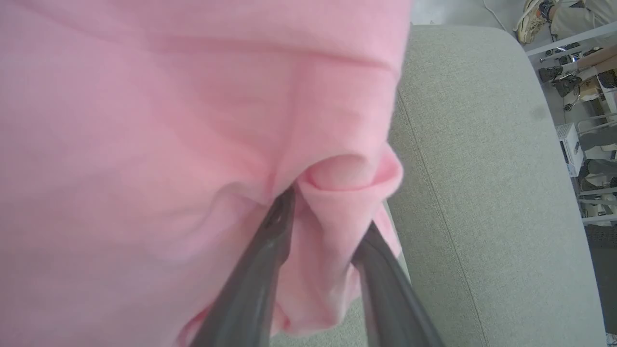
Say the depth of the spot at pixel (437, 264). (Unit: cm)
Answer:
The spot at pixel (437, 264) sits about 28.1 centimetres away.
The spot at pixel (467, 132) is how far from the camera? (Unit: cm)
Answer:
Looks like 28.5 centimetres.
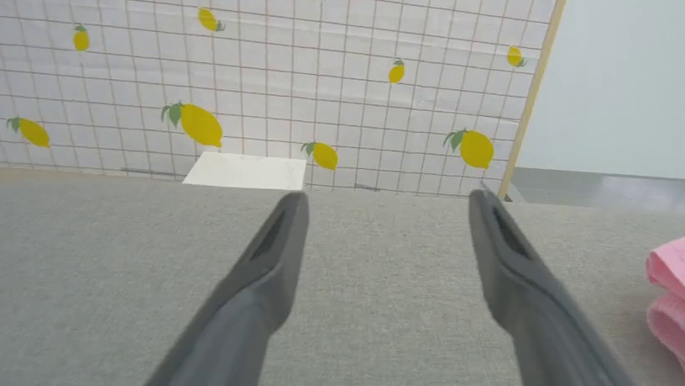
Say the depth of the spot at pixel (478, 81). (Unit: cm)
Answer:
The spot at pixel (478, 81) sits about 81.9 centimetres away.
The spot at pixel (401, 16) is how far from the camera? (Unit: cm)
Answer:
Looks like 75.5 centimetres.
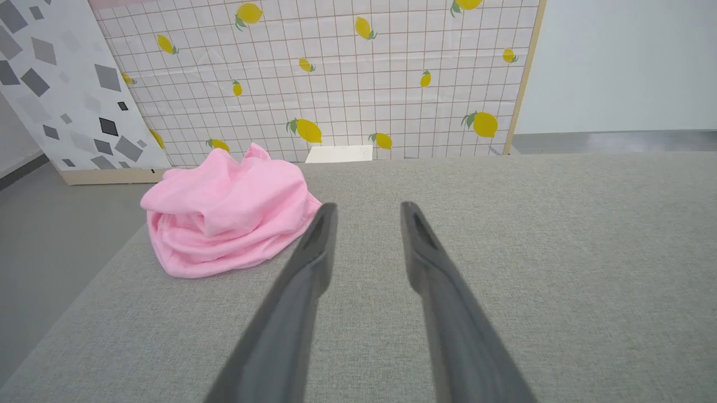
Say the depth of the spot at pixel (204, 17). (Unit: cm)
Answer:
The spot at pixel (204, 17) sits about 75.7 centimetres away.
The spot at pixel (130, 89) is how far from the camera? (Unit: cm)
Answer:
Looks like 89.2 centimetres.
